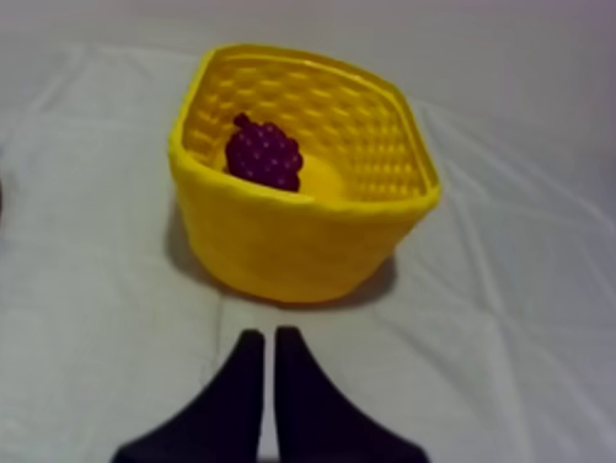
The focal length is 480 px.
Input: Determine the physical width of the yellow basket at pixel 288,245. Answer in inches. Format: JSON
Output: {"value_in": 6.3}
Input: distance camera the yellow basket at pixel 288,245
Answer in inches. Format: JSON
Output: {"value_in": 11.5}
